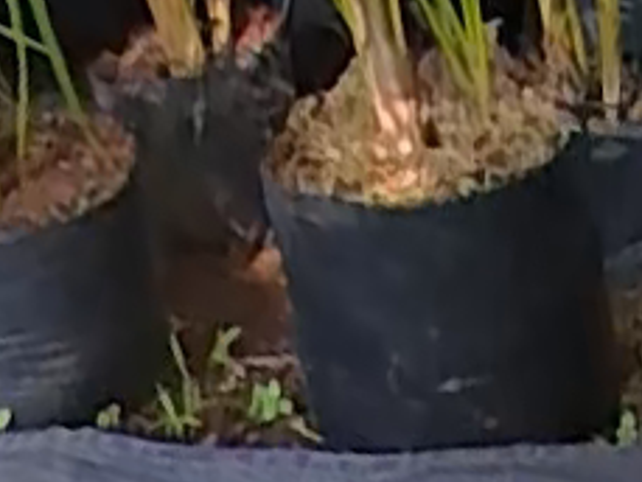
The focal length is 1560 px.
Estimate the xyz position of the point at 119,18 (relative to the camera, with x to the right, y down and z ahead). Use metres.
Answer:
(-0.186, -0.207, 1.474)

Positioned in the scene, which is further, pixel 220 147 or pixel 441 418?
pixel 220 147

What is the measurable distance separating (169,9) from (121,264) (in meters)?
0.302

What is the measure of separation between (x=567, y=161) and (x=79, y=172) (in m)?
0.413

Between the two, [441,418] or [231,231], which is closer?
[441,418]

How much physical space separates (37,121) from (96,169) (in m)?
0.132

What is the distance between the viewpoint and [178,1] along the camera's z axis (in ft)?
4.620

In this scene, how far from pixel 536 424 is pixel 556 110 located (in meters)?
0.183

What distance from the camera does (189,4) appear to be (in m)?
1.408

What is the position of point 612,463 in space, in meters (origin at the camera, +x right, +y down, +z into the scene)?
(0.144, 0.111, 0.763)

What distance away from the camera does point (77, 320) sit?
1173mm

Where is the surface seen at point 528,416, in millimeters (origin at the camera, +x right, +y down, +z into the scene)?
(120, 101, 894)

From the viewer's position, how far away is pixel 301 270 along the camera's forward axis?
0.895 m

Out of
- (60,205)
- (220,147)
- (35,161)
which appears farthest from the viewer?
(220,147)

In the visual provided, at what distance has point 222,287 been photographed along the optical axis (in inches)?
52.95

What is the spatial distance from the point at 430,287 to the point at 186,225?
57.7 centimetres

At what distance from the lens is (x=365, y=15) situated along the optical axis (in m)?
0.873

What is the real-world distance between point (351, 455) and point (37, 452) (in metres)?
0.219

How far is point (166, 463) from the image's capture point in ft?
3.201

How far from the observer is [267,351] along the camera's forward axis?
1.254m

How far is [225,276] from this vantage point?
1.363m

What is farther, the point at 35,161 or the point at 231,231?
the point at 231,231

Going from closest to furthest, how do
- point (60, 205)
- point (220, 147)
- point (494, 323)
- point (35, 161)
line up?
1. point (494, 323)
2. point (60, 205)
3. point (35, 161)
4. point (220, 147)
